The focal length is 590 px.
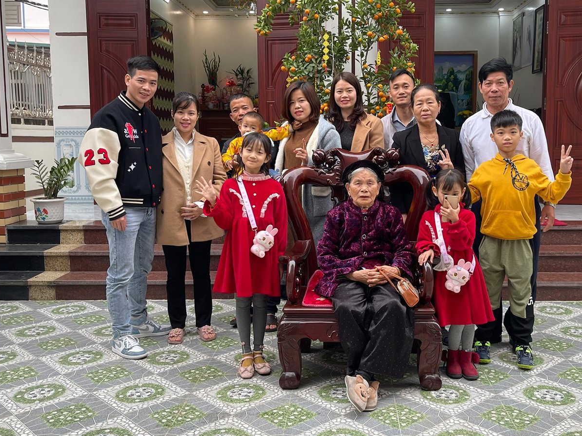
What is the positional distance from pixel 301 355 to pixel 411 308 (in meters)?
0.80

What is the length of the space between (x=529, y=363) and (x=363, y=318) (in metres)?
0.97

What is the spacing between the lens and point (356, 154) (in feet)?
10.4

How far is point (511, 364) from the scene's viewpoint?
305 cm

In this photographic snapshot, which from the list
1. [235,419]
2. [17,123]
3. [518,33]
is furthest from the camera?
[518,33]

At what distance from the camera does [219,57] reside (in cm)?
1092

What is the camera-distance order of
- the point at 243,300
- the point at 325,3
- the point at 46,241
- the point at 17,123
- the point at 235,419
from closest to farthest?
the point at 235,419 < the point at 243,300 < the point at 325,3 < the point at 46,241 < the point at 17,123

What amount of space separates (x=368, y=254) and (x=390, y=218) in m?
0.20

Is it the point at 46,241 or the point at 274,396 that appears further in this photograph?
the point at 46,241

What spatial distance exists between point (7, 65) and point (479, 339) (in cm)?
452

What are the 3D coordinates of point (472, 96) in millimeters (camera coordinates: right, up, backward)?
(3340, 2250, -10730)

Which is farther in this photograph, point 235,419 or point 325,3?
point 325,3

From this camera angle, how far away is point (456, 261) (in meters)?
2.86

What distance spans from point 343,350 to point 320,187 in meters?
0.94

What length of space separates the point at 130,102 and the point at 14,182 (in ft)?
7.86

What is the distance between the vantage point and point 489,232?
119 inches

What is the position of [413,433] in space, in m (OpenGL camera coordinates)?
(0.49, -0.87, -2.35)

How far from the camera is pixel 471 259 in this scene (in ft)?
9.41

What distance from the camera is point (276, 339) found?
3592 millimetres

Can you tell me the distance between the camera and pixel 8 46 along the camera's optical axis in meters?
8.30

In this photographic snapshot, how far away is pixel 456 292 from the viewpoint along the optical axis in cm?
280

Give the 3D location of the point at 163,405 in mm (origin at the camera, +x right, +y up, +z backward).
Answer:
(-566, -836, -2670)

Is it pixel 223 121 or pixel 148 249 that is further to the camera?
pixel 223 121
